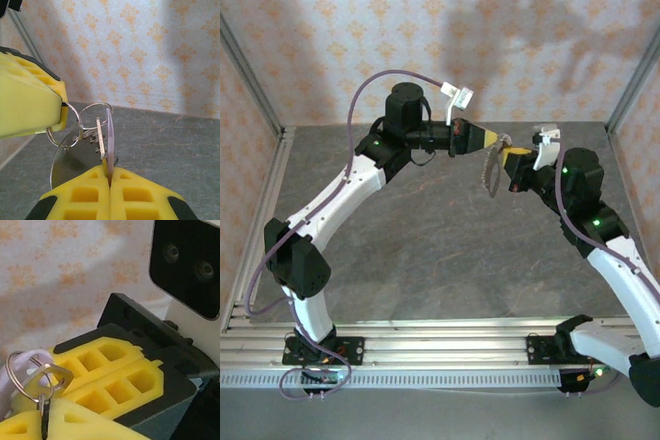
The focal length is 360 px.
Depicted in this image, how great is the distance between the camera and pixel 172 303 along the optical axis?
0.646 ft

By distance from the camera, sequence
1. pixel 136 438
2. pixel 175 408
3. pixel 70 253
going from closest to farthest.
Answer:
pixel 136 438
pixel 175 408
pixel 70 253

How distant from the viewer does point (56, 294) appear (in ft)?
2.18

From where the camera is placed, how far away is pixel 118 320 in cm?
19.8

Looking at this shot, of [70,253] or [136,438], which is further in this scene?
[70,253]

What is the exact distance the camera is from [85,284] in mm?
656

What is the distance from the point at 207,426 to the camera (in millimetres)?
173

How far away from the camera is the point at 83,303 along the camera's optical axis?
0.68 m

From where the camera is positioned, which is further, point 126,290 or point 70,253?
point 126,290

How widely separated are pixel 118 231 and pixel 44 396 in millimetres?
508

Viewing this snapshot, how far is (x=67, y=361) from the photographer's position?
151 mm

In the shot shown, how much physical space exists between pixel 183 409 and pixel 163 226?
76 mm

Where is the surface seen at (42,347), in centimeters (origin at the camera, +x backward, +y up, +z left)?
(-73.3, -3.6, 14.0)

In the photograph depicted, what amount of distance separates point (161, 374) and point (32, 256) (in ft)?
1.68

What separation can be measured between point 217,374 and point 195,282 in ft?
0.13

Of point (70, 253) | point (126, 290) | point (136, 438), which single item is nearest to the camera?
point (136, 438)

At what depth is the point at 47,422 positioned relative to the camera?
0.266 ft

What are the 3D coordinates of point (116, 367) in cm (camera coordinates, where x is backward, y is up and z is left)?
(-15.2, -1.5, -0.2)

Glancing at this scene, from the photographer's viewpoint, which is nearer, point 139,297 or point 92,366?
point 92,366

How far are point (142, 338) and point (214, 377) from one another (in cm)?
3.4

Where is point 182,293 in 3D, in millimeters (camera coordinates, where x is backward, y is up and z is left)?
(-166, 17, -31)

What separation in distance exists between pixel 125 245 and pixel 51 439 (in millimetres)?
570

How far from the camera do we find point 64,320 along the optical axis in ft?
2.29
